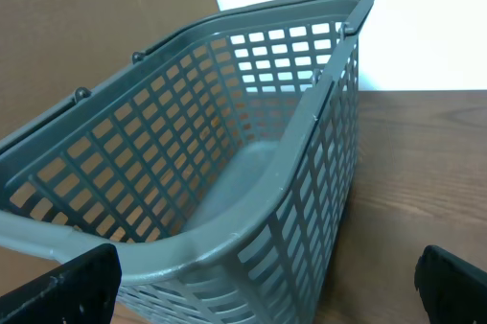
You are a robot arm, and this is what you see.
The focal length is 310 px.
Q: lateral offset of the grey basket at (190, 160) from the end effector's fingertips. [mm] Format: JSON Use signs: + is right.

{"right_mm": -118}

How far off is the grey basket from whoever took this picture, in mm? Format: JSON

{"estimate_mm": 486}

